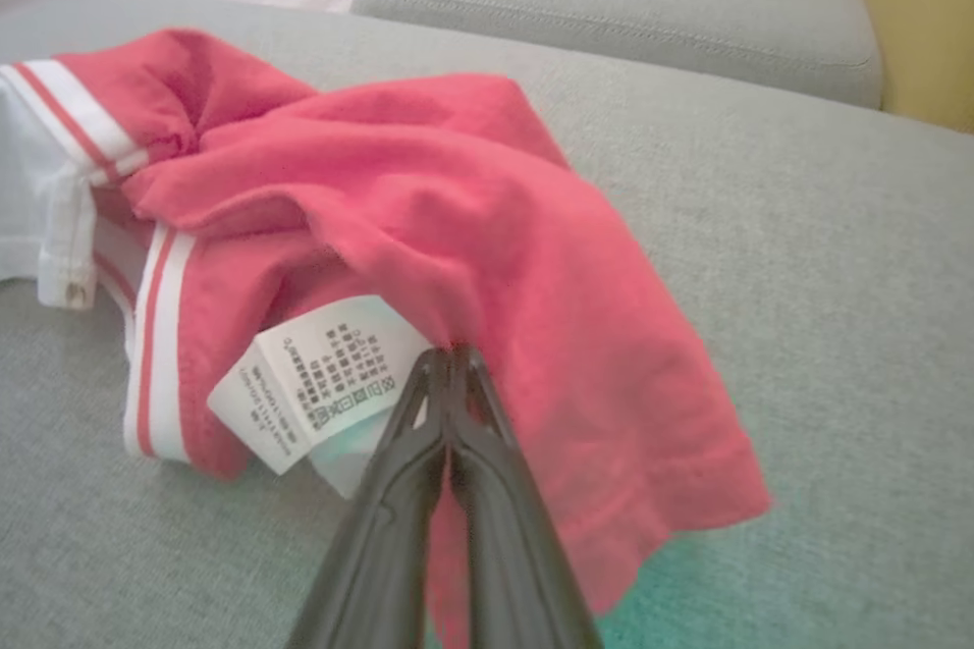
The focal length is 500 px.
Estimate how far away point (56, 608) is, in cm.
13.6
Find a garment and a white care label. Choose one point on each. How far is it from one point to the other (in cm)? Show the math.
Garment: pixel (250, 197), depth ≈ 12.3 cm
White care label: pixel (322, 370), depth ≈ 10.6 cm
Offset across the image ≈ 4.6 cm
Depth offset = 12.3 − 10.6 = 1.7 cm
Straight-line distance = √(offset across the image² + depth offset²) = √(4.6² + 1.7²) = 4.9 cm
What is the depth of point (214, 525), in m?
0.14
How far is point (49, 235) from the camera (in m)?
0.16
